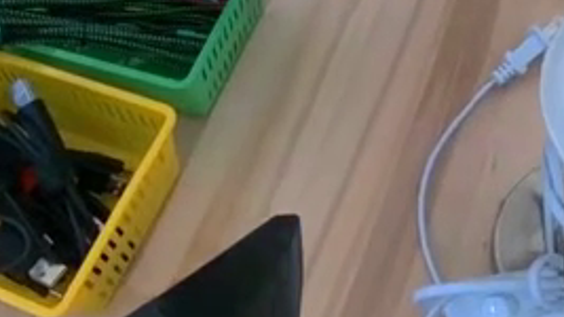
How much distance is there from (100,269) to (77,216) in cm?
2.7

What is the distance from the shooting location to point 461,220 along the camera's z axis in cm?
35.3

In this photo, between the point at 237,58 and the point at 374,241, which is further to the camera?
the point at 237,58

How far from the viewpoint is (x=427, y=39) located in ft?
1.34

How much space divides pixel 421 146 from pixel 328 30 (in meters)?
0.10

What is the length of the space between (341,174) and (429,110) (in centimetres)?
6.4

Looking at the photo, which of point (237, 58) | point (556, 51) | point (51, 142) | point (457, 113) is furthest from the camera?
point (237, 58)

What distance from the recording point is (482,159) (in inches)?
14.43

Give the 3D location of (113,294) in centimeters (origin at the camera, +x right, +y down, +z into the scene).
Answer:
(-8.5, 7.0, 37.2)

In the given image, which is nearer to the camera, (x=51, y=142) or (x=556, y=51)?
(x=556, y=51)

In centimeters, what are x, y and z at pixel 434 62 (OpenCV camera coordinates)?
(9.2, -5.8, 40.1)

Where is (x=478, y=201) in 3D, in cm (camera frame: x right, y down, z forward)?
(10.6, 2.3, 35.6)

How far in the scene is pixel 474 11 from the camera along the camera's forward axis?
41.1cm

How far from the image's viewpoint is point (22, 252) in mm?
343

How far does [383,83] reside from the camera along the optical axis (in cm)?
40.1

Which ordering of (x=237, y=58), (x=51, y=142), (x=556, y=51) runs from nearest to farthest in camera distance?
(x=556, y=51), (x=51, y=142), (x=237, y=58)

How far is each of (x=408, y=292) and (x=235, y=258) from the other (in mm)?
268

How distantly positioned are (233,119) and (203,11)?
6.7 cm

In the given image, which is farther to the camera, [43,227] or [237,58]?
[237,58]

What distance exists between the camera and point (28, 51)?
0.39m

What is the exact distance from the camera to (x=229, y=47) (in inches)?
15.78

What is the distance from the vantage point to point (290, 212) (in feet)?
1.24

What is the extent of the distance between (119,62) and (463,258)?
217 mm
